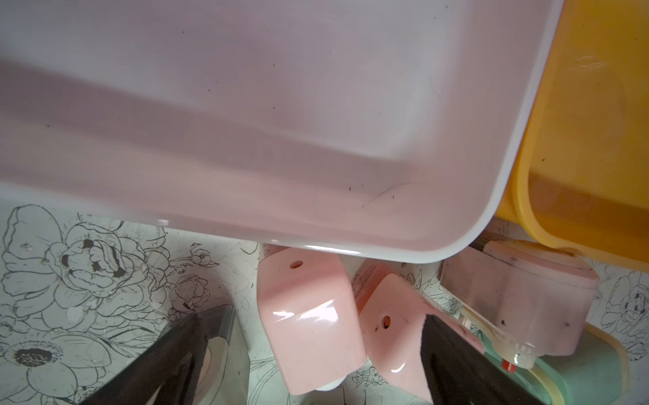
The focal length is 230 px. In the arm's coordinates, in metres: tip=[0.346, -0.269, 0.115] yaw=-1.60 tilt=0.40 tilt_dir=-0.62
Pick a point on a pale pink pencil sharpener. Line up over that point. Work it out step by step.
Pale pink pencil sharpener: at (305, 296)
Going straight down, the gripper lands at: (302, 292)
Gap right in the image ≈ 0.001 m
Gap up in the image ≈ -0.002 m
Image right, in the arm's axes = (cos(yaw), sin(yaw)) = (cos(-1.60), sin(-1.60)) = (-0.029, -1.000)
Image up, in the arm's axes = (-sin(yaw), cos(yaw)) = (1.000, -0.029)
Move = gap right × image right + gap up × image up = 0.001 × (-0.029, -1.000) + (-0.002) × (1.000, -0.029) = (-0.002, -0.001) m
Goal = tip + move = (0.346, -0.269) + (-0.002, -0.001) = (0.344, -0.270) m
Distance to move = √((-0.002)² + (-0.001)²) = 0.002 m
Lined up to begin with (within 0.02 m)? 0.002 < 0.02, so yes
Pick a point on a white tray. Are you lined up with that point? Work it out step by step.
White tray: at (312, 124)
Going straight down, the gripper lands at: (302, 292)
Gap right in the image ≈ 0.020 m
Gap up in the image ≈ 0.093 m
Image right, in the arm's axes = (cos(yaw), sin(yaw)) = (cos(-1.60), sin(-1.60)) = (-0.029, -1.000)
Image up, in the arm's axes = (-sin(yaw), cos(yaw)) = (1.000, -0.029)
Move = gap right × image right + gap up × image up = 0.020 × (-0.029, -1.000) + 0.093 × (1.000, -0.029) = (0.092, -0.023) m
Goal = tip + move = (0.346, -0.269) + (0.092, -0.023) = (0.438, -0.292) m
Distance to move = √(0.092² + (-0.023)²) = 0.095 m
Lined up (within 0.02 m)? 0.095 ≥ 0.02, so no
